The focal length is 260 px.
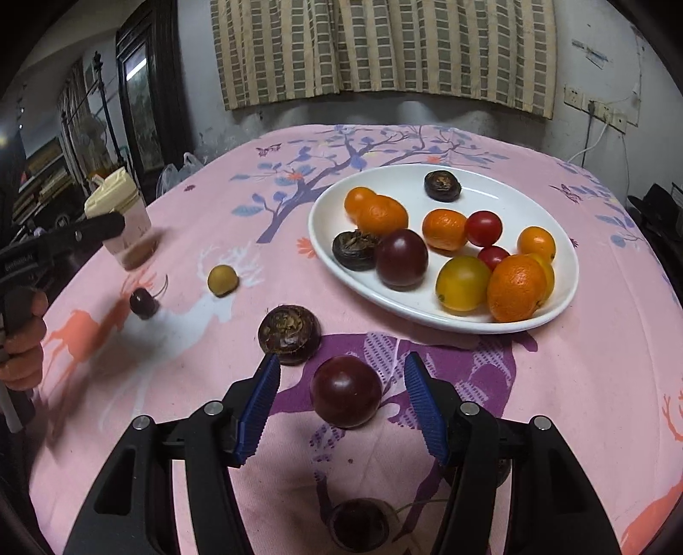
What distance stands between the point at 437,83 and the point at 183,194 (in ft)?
2.84

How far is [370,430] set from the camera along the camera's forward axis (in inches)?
5.19

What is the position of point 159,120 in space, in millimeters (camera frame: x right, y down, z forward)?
(-1040, -964, 970)

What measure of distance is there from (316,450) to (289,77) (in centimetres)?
111.6

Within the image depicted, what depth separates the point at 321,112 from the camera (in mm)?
956

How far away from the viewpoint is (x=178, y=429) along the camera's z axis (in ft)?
0.22

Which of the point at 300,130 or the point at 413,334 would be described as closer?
the point at 413,334

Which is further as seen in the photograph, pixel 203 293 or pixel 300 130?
pixel 300 130

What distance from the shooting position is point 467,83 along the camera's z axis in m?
0.64

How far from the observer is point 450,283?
15.9cm

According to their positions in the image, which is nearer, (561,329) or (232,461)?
(232,461)

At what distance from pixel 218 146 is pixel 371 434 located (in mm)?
1297

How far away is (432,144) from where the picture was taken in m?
0.44

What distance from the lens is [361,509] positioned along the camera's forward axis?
0.09 meters

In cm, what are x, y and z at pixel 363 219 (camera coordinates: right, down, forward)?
(1.7, -6.0, 21.3)

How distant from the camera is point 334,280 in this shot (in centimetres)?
21.2

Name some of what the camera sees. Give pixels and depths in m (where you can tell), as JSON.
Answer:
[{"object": "dark red plum", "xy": [346, 392], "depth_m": 0.119}, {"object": "cream-lidded cup", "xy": [137, 229], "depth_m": 0.250}, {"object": "yellow-brown round fruit", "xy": [222, 280], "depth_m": 0.208}, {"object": "brown water chestnut", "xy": [289, 334]}, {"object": "white oval plate", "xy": [333, 201], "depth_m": 0.259}]

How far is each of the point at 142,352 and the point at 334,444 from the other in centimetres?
17.9
